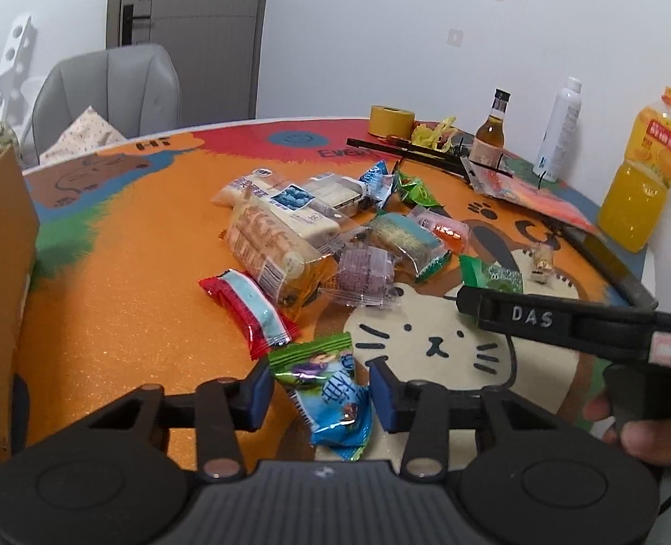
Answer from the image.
How far is the spot at pixel (207, 464) from me, looking through this camera (inches)? No need to be exact. 2 inches
What's the additional depth of the spot at pixel (329, 275) compared with the spot at pixel (502, 450) (inches)? No need to be exact. 6 inches
In this photo, does the spot at pixel (204, 169) lie less than 8 inches from the point the shot was taken from? no
Camera distance of the spot at pixel (117, 248) (inches)? No need to be exact. 9 inches
Estimate the camera's range to the spot at pixel (592, 166). Report lengths in inches. No need to be exact. 24 inches
dist the spot at pixel (502, 450) to the spot at pixel (329, 275) (inches)? No need to be exact. 6 inches
If you measured straight from the spot at pixel (592, 166) to the spot at pixel (204, 169) with a ruler, what would you get (inches)? No need to be exact. 31 inches
